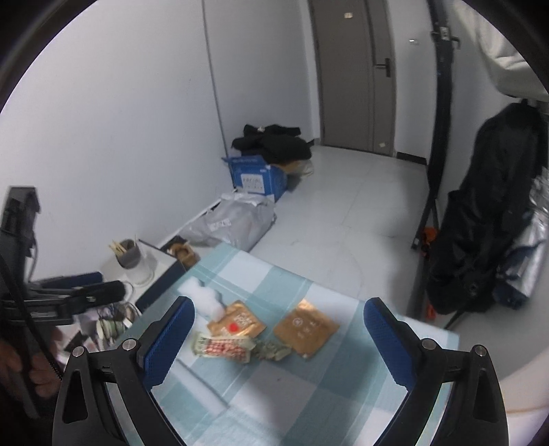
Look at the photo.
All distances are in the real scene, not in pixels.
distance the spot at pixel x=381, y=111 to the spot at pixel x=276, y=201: 1.55 metres
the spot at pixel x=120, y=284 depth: 0.14 metres
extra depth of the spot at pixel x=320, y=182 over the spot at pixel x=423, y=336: 1.31 metres
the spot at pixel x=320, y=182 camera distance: 1.52 metres
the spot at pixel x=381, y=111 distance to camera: 1.70 metres
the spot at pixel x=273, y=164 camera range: 1.17 metres
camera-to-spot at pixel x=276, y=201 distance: 1.36 metres
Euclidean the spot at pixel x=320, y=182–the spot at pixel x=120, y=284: 1.52 metres
